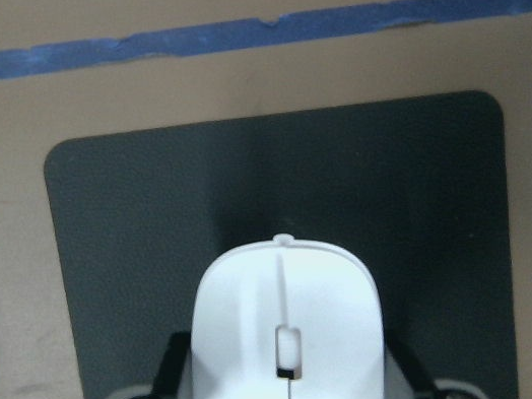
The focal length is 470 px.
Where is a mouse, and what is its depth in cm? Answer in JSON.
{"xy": [283, 337], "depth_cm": 13.5}
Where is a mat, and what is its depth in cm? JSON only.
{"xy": [124, 205], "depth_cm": 17.5}
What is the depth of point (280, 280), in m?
0.14
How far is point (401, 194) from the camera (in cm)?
17.5
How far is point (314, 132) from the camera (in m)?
0.17
